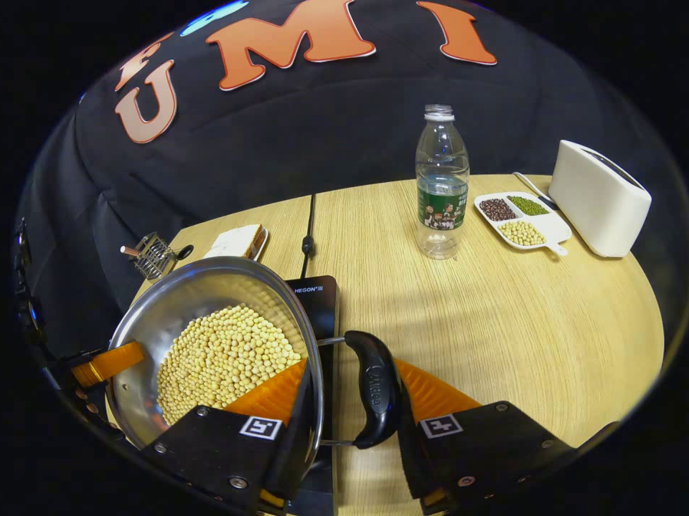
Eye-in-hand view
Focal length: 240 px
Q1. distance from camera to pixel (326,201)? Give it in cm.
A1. 48.1

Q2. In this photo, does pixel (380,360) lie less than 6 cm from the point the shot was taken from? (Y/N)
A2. N

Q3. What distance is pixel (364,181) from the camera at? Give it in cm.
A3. 56.2

